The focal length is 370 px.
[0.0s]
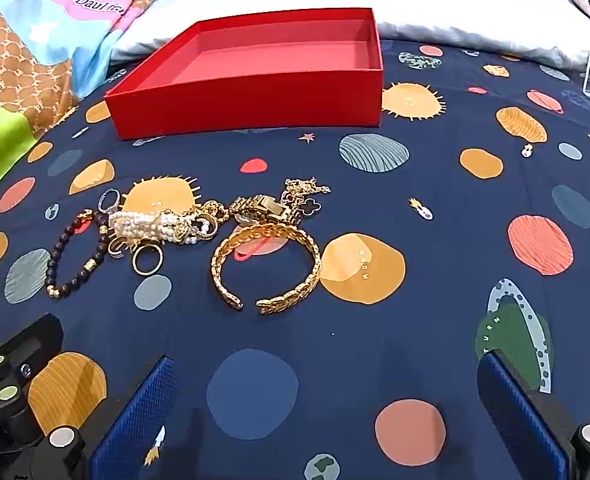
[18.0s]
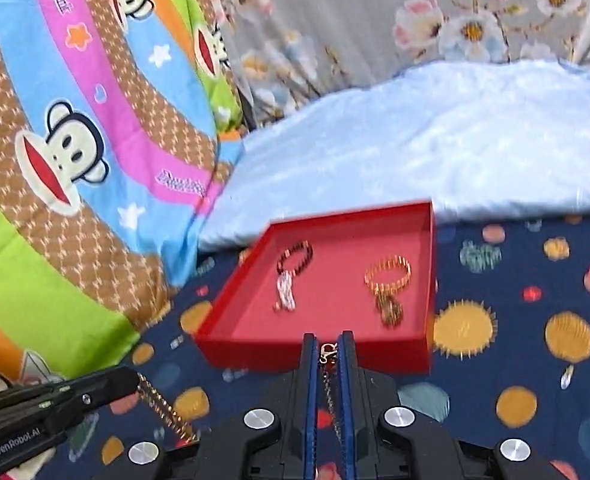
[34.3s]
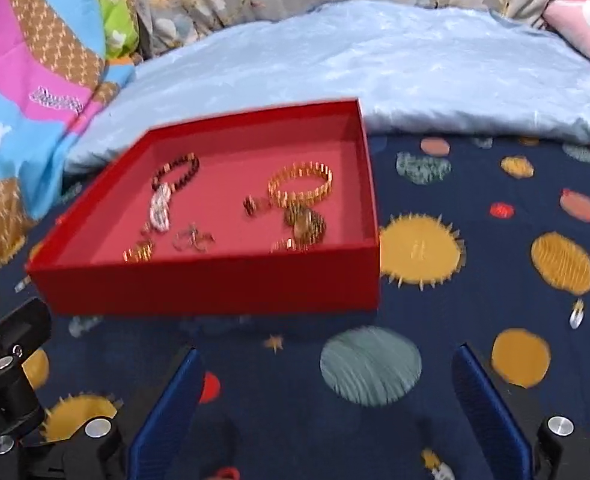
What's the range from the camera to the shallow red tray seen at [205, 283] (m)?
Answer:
Roughly 0.198 m.
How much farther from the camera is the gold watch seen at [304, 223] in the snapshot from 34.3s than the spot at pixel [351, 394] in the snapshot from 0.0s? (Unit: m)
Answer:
0.110 m.
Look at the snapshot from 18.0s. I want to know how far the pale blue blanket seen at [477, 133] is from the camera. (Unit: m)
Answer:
Roughly 0.650 m.
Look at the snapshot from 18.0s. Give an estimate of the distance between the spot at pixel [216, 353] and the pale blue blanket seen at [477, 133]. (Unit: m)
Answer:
Roughly 0.615 m.
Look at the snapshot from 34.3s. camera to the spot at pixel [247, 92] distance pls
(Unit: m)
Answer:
Roughly 0.486 m.
